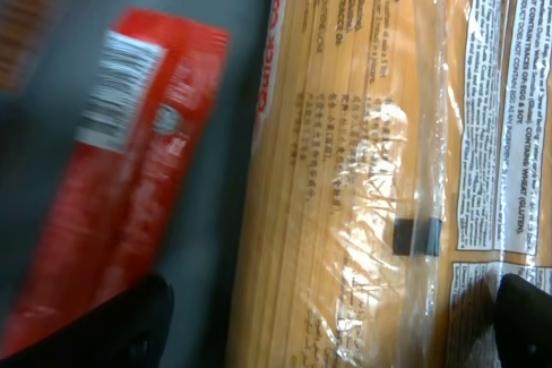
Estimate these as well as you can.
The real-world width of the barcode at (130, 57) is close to 1.3 cm.
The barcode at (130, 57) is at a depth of 10.2 cm.
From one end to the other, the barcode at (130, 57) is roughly 3.1 cm.
